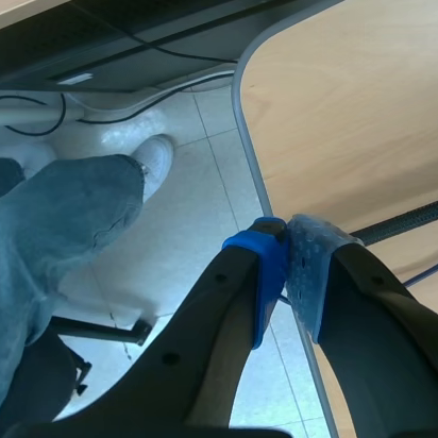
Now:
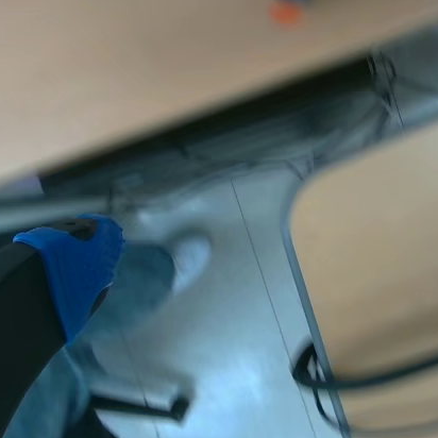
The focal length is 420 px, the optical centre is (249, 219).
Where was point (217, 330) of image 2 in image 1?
[181, 246]
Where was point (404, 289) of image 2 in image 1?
[357, 159]
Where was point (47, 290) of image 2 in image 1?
on the gripper
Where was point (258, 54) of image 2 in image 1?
out of view
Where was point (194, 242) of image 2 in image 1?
[154, 157]
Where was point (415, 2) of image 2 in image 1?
out of view
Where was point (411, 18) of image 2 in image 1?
out of view
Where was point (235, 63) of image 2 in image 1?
out of view
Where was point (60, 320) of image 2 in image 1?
on the gripper
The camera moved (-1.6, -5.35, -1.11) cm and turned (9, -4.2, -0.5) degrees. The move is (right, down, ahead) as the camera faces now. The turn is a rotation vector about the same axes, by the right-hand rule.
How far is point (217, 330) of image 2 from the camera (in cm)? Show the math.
In image 1: (181, 246)
Lens distortion: small
With the camera's turn undone = (181, 246) rotated by (-9, 4.2, 0.5) degrees = (211, 312)
Parallax in y = 312 − 330 = -18 px
Pixels from centre = 312 − 219 = 93 px
Depth = (focal length × move down − pixels from centre × move ahead) / parallax = (420 × (-5.35) − 93 × (-1.11)) / (-18) = (-2247 − (-103.23)) / (-18) = -2143.77 / (-18) = 119.1 cm
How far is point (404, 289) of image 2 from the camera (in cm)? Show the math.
In image 1: (357, 159)
Lens distortion: small
With the camera's turn undone = (357, 159) rotated by (-9, 4.2, 0.5) degrees = (390, 226)
Parallax in y = 226 − 289 = -63 px
Pixels from centre = 226 − 219 = 7 px
Depth = (focal length × move down − pixels from centre × move ahead) / parallax = (420 × (-5.35) − 7 × (-1.11)) / (-63) = (-2247 − (-7.77)) / (-63) = -2239.23 / (-63) = 35.5 cm
